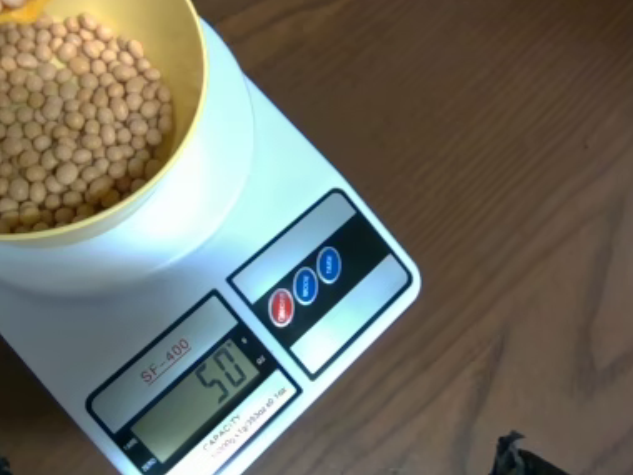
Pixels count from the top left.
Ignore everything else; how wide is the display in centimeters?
1.8 cm
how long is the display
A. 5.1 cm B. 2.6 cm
A.
